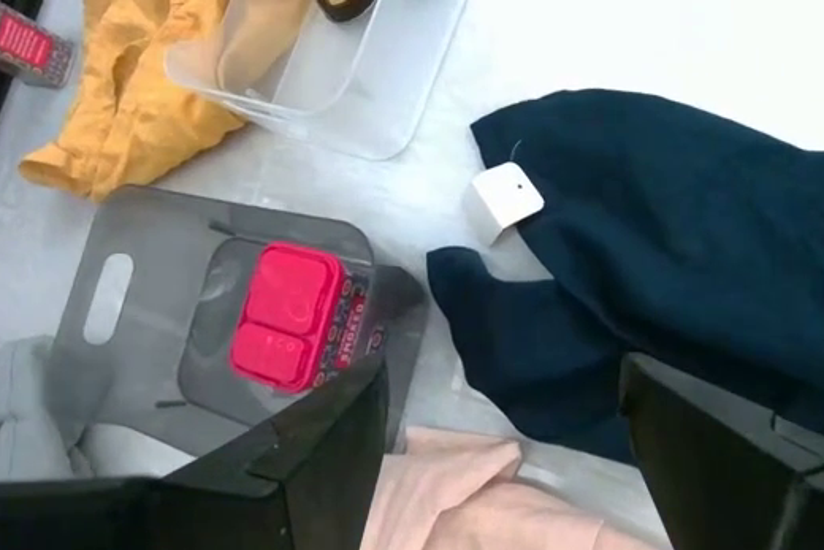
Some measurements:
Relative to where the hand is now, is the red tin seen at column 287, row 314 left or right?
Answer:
left
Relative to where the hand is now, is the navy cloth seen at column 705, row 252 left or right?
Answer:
right
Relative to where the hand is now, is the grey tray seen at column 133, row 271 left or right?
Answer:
left
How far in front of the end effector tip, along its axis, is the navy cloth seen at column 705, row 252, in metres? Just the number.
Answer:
0.151
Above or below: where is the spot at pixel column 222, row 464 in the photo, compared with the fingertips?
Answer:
below
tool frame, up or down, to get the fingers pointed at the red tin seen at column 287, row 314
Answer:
down
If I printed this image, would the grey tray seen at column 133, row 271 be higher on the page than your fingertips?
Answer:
yes
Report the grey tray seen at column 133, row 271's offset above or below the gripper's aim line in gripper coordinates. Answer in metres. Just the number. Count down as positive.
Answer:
0.050
